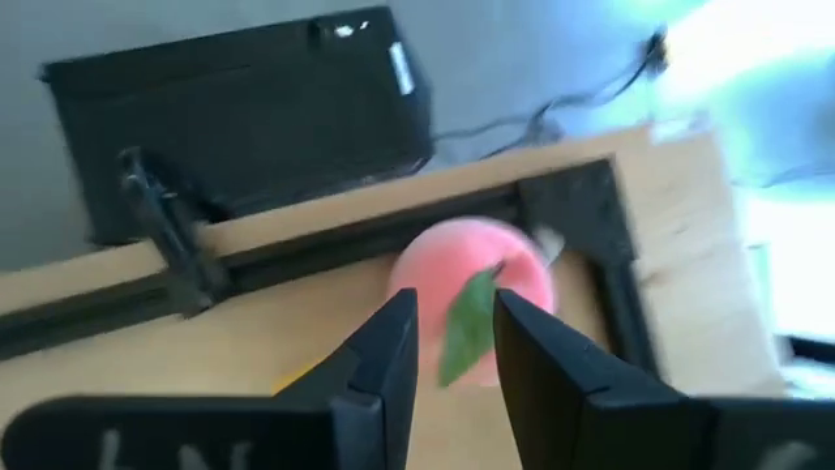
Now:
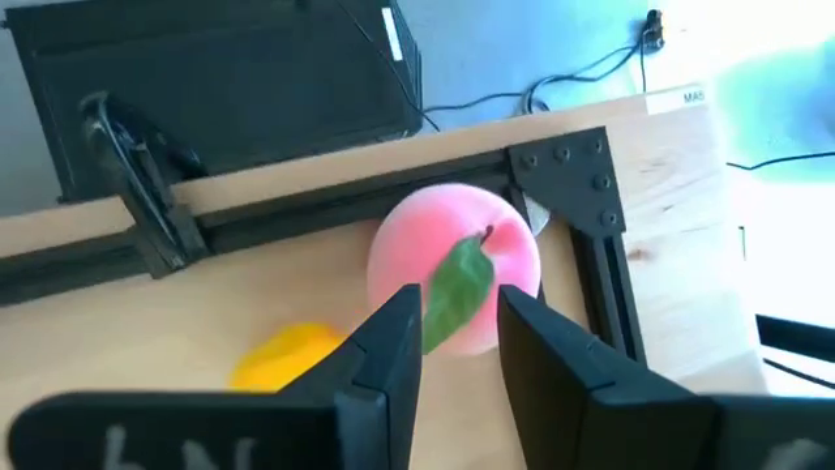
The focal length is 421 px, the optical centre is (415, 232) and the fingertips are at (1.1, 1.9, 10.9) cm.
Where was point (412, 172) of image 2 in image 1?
[428, 207]
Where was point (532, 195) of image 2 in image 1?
[545, 224]
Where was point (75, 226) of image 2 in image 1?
[112, 270]
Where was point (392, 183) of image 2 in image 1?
[408, 218]
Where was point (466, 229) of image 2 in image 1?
[480, 262]
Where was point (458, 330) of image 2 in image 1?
[475, 363]
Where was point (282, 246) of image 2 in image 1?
[304, 283]
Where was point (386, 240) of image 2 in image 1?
[404, 275]
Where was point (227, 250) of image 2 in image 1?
[252, 288]
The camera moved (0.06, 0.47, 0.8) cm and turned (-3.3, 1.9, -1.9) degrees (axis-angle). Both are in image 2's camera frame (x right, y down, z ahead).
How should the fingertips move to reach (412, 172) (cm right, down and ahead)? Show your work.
Match in image 1: (428, 207)
Lens distortion: small
Corrected for the turn = (428, 207) rotated by (3.3, -1.9, 1.9) degrees = (415, 183)
Shift in y = 183 - 172 = 11 px
Pixels from centre = 183 - 232 = -49 px
Depth = (focal length * move down - pixels from centre * move ahead) / shift = (421 * 0.47 - (-49) * 0.8) / 11 = (197.87 - (-39.2)) / 11 = 237.07 / 11 = 21.6 cm
Right of the camera = (x - centre x) * depth / focal length = (412 - 415) * 21.6 / 421 = -0.2 cm
Down from the camera = (y - centre y) * depth / focal length = (172 - 232) * 21.6 / 421 = -3.1 cm
From the fingertips = (right, down, depth) - fingertips = (-0.2, -3.1, 21.6) - (1.1, 1.9, 10.9) = (-1.3, -5.0, 10.7) cm
Between the fingers? no
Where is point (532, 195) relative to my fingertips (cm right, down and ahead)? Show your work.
Match in image 1: (545, 224)
Lens distortion: small
Corrected for the turn = (545, 224) rotated by (3.3, -1.9, 1.9) degrees = (531, 204)
Shift in y = 204 - 195 = 9 px, too small to triangulate
Depth by eye ~ 21.2 cm
Right of the camera = (x - centre x) * depth / focal length = (532 - 415) * 21.2 / 421 = 5.9 cm
Down from the camera = (y - centre y) * depth / focal length = (195 - 232) * 21.2 / 421 = -1.9 cm
From the fingertips = (right, down, depth) - fingertips = (5.9, -1.9, 21.2) - (1.1, 1.9, 10.9) = (4.8, -3.8, 10.3) cm
Between the fingers? no
